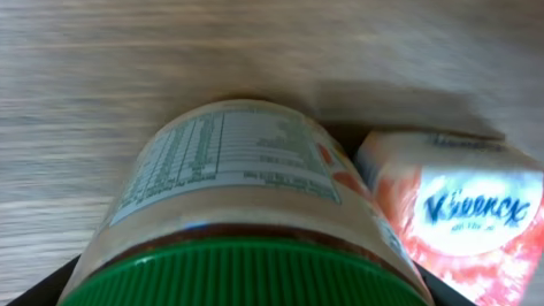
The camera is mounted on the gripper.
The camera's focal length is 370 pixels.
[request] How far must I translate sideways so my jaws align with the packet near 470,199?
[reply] Right by 6.2 cm
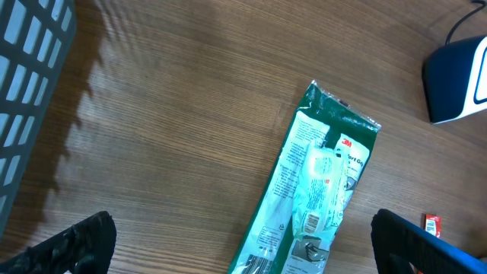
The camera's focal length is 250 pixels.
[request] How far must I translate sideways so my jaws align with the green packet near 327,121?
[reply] Right by 11.5 cm
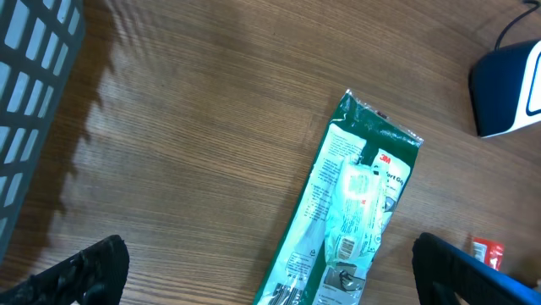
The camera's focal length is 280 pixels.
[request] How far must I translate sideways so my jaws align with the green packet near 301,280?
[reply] Right by 3.5 cm
